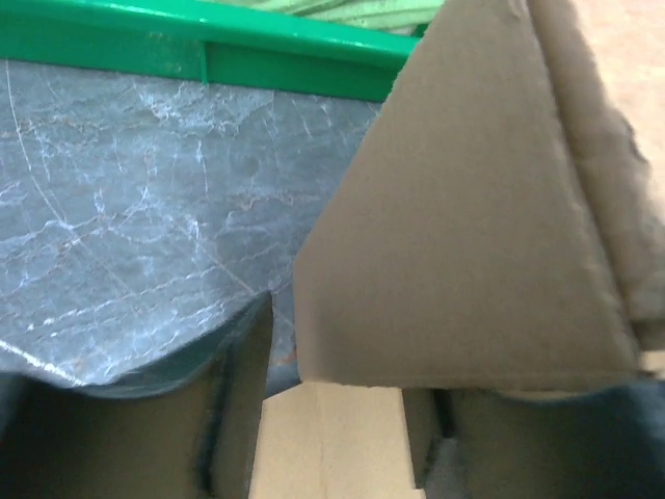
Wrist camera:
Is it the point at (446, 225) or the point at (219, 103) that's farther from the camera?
the point at (219, 103)
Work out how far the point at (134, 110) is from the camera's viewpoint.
21.4 centimetres
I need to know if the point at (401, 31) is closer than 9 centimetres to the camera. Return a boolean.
false
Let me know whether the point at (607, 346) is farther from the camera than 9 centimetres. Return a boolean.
false
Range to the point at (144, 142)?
21.2 centimetres
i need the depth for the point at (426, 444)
9.5 centimetres
